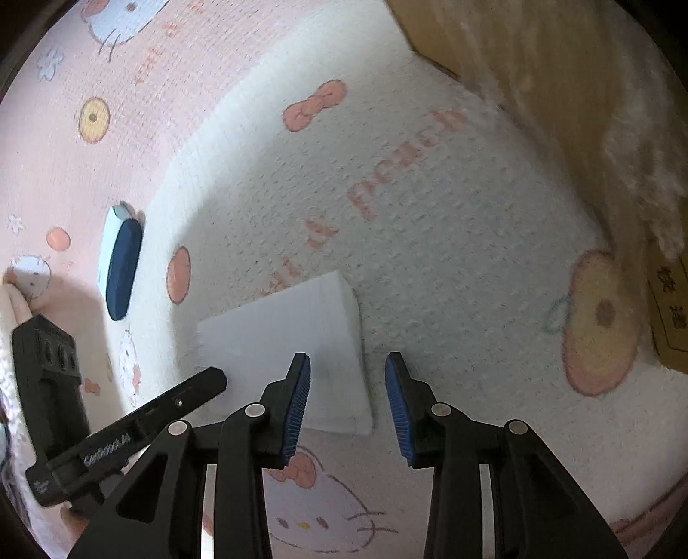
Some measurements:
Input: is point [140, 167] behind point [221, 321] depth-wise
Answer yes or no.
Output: Yes.
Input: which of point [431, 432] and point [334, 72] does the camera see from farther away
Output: The farther one is point [334, 72].
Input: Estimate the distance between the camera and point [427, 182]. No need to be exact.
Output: 122mm, roughly.
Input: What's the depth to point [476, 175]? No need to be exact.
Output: It's about 110mm away.
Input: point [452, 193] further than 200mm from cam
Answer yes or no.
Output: No.
